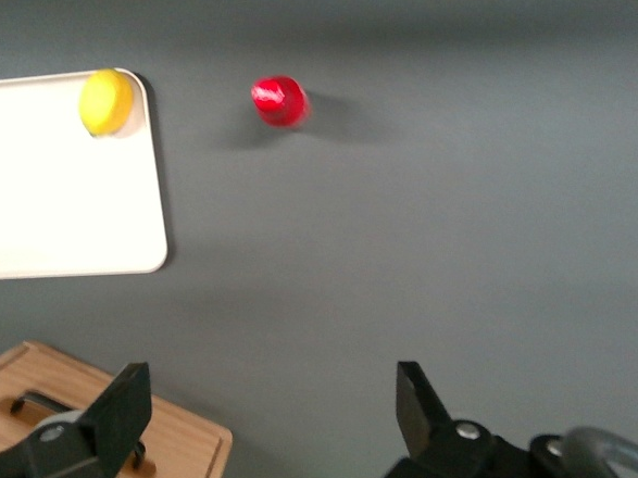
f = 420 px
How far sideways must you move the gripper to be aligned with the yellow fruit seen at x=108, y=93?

left by 21 cm

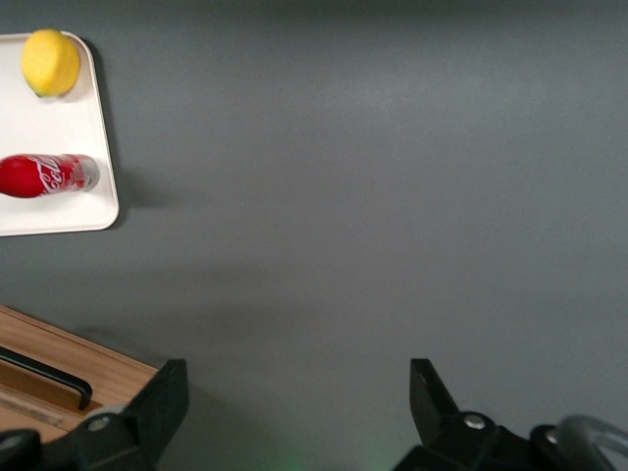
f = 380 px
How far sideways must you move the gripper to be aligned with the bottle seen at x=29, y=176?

left by 31 cm

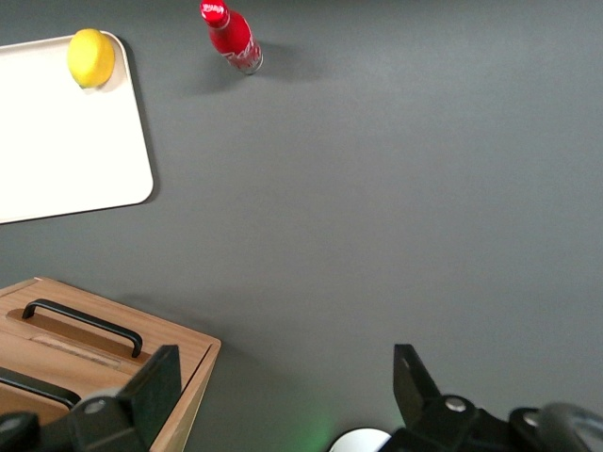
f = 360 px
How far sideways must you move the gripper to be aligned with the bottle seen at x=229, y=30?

left by 8 cm

